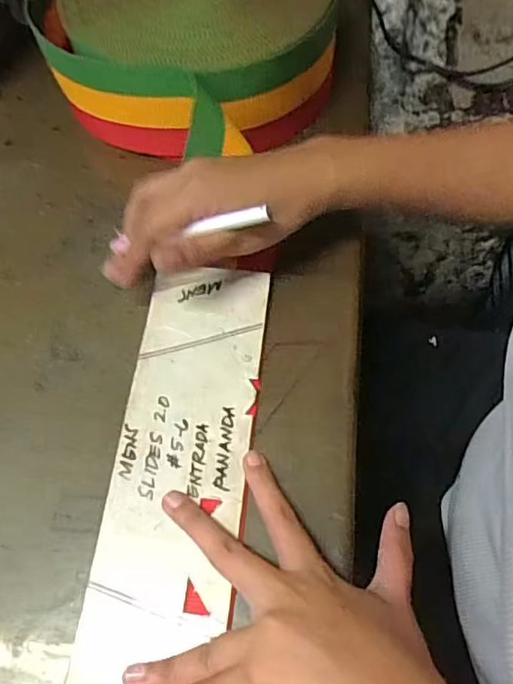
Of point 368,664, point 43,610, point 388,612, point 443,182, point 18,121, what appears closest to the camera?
point 368,664

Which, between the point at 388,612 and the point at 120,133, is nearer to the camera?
the point at 388,612

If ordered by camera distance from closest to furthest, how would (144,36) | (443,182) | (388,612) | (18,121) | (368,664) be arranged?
1. (368,664)
2. (388,612)
3. (443,182)
4. (144,36)
5. (18,121)

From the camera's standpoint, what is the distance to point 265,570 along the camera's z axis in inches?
11.06

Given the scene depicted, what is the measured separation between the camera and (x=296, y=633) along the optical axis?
0.24 meters

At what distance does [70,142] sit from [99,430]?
253mm

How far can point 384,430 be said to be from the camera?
19.40 inches

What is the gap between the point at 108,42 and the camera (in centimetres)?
41.4

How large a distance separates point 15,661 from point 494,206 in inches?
15.07

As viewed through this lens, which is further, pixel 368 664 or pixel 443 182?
pixel 443 182

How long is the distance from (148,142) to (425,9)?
26.6 cm

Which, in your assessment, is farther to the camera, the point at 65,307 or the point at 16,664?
the point at 65,307

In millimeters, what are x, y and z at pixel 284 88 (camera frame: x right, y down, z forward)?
(21, -186, 421)

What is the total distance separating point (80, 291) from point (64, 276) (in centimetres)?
2.0

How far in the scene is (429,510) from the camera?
0.44 metres

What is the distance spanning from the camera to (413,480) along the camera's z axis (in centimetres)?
46.1

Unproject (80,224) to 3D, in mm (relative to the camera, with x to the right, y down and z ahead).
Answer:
(-130, -88, 434)

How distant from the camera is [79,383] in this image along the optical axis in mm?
369

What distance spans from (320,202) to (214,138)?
13.1cm

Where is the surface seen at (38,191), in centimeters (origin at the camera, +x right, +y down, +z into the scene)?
(-16.8, -11.7, 45.4)

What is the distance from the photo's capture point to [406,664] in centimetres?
23.7

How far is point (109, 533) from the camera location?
0.32m

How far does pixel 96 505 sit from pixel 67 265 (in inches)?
7.00
